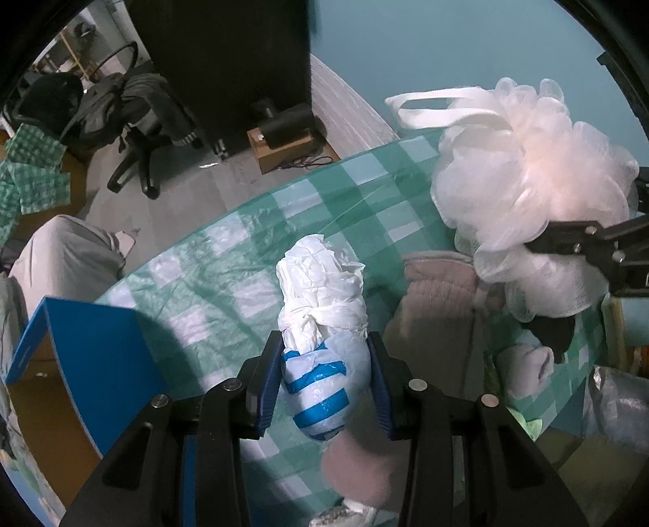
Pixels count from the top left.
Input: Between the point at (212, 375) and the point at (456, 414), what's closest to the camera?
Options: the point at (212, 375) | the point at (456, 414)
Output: the point at (456, 414)
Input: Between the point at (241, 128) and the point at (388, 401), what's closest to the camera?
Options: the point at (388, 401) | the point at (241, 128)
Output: the point at (388, 401)
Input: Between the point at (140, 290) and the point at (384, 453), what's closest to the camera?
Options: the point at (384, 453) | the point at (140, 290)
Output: the point at (384, 453)
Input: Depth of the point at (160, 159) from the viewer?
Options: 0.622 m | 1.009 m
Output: 1.009 m
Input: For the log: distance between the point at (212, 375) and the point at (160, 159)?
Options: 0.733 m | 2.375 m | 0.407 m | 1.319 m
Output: 1.319 m
